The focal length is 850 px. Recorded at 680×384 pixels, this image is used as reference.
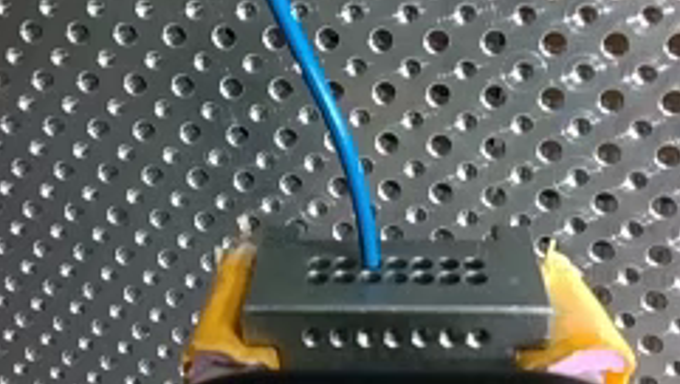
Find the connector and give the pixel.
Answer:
(396, 292)

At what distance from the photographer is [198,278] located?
37.4 centimetres

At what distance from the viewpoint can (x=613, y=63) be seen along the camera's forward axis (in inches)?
11.05

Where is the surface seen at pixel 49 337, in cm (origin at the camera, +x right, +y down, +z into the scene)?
(-13.8, 6.9, 41.6)

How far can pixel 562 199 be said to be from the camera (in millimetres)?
309

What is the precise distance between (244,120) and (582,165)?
0.129 meters

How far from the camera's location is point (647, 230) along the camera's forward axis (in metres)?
0.305

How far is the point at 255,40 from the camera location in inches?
12.31

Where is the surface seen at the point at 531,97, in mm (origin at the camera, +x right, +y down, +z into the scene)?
(67, -33, 294)

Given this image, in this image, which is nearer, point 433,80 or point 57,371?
point 433,80

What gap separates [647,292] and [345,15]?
0.153 meters

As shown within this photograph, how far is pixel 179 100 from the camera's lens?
0.333 meters

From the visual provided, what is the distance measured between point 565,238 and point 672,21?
90mm

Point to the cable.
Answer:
(297,38)

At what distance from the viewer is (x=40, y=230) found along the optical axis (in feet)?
1.255

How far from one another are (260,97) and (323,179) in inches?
1.57

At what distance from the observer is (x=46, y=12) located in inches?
13.09

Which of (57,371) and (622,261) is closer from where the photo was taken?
(622,261)

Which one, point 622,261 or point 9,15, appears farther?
point 9,15
